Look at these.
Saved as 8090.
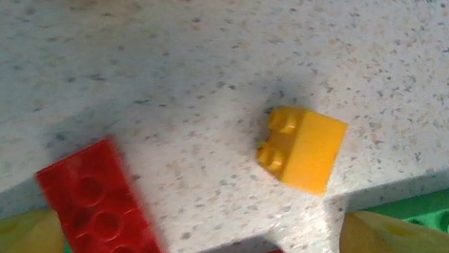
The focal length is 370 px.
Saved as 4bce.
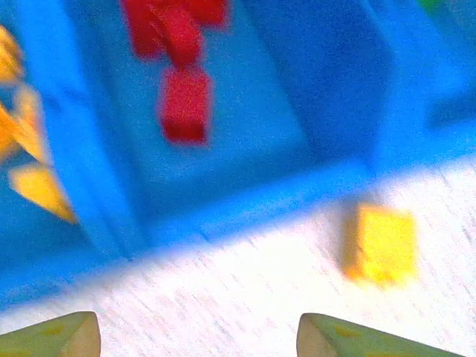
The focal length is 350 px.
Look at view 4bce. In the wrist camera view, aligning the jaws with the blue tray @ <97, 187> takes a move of 4.3 cm left and 1.0 cm up.
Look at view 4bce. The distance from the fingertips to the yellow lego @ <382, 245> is 15.7 cm.
